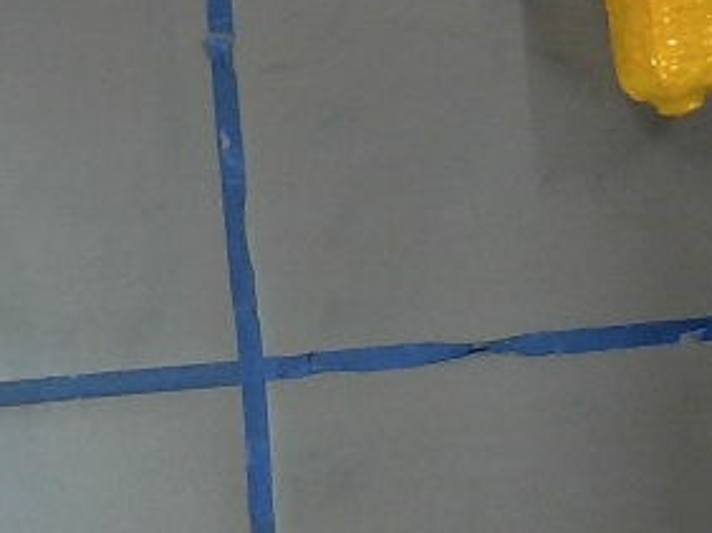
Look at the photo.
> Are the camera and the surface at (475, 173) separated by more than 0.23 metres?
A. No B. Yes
B
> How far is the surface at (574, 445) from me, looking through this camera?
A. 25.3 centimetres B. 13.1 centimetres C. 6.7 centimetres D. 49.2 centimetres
D
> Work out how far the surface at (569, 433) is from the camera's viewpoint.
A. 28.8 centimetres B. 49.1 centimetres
B
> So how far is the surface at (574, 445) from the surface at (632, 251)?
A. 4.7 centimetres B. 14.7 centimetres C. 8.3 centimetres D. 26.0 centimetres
C
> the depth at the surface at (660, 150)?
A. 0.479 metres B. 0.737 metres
A
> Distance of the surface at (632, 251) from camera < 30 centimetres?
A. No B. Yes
A
